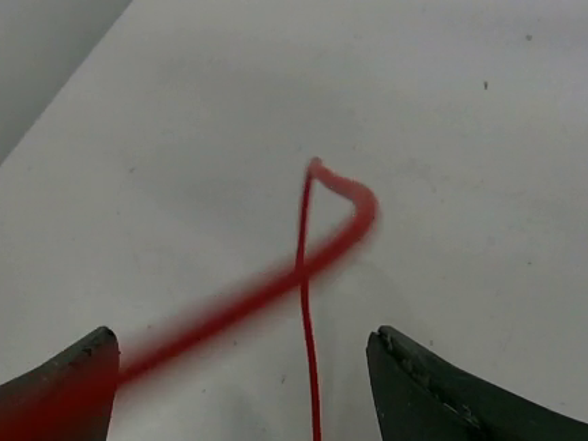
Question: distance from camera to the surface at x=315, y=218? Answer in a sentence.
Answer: In this image, the depth of the surface at x=315, y=218 is roughly 9.7 in.

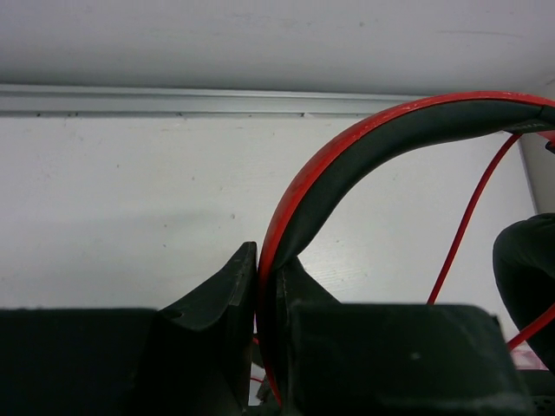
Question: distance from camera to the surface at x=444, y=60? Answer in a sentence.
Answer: In this image, the depth of the surface at x=444, y=60 is roughly 23.4 in.

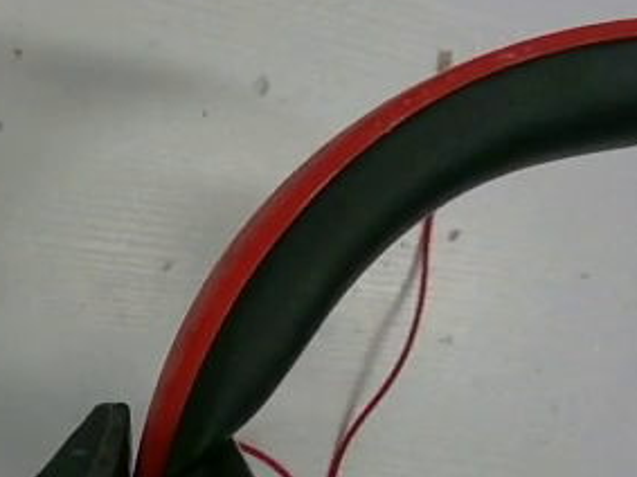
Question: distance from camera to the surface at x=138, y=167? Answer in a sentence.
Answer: In this image, the depth of the surface at x=138, y=167 is roughly 13.7 in.

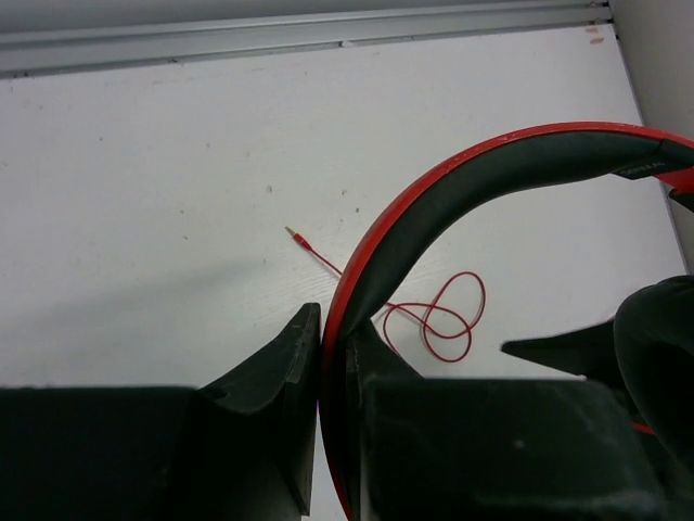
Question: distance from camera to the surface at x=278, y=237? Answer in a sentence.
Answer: In this image, the depth of the surface at x=278, y=237 is roughly 18.9 in.

